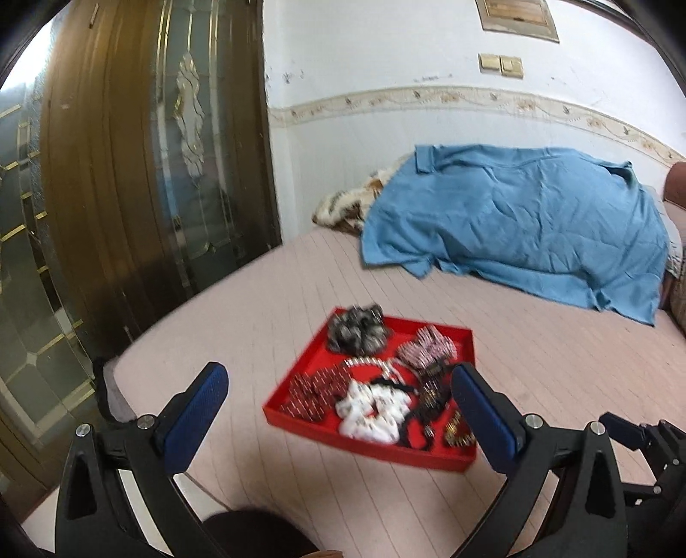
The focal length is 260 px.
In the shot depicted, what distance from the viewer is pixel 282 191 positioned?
120.9cm

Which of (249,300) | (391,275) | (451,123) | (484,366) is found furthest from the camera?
(451,123)

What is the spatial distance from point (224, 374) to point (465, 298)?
53.3cm

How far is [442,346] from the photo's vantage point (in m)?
0.354

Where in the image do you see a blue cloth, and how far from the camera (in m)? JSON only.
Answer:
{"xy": [527, 223], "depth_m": 0.522}

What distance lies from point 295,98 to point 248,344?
1.160 meters

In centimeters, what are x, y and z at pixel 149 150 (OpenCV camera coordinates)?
(-63.9, -46.2, 61.7)

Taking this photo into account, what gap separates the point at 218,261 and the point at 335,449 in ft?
3.172

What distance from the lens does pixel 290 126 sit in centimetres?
108.9

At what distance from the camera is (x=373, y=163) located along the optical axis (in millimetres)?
992

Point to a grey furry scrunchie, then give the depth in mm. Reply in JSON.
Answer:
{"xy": [358, 330], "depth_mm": 376}

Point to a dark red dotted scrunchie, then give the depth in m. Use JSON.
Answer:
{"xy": [315, 393], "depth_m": 0.289}

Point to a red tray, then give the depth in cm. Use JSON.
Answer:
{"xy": [296, 422], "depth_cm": 24.9}

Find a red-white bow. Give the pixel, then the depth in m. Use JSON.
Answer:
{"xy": [424, 350], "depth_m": 0.347}

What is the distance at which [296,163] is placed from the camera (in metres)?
1.173

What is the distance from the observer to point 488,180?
25.96 inches

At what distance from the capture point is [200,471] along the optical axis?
0.220 metres

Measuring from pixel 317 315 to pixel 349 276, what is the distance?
0.175 m

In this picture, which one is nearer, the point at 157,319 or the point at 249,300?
the point at 249,300

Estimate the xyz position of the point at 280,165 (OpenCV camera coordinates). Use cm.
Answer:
(-29.0, -58.9, 115.1)

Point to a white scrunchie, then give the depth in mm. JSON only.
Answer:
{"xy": [373, 414], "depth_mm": 269}

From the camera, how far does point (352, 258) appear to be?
723mm

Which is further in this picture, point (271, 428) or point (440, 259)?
point (440, 259)
